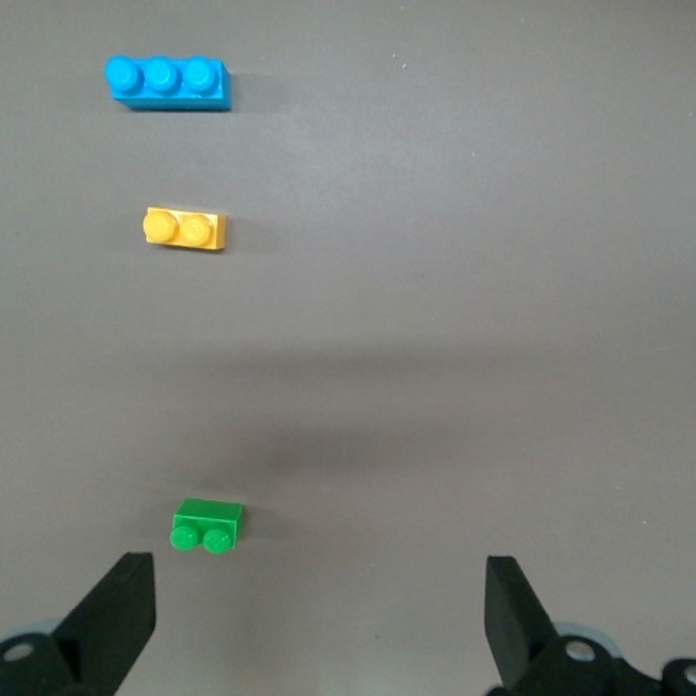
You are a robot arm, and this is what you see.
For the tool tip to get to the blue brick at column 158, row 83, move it 0.15 m left, 0.26 m up and 0.32 m forward.
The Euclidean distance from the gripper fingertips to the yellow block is 0.39 m.
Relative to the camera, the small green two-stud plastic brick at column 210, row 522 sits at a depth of 0.55 m.
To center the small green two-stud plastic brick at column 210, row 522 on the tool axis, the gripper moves 0.14 m left and 0.14 m down.
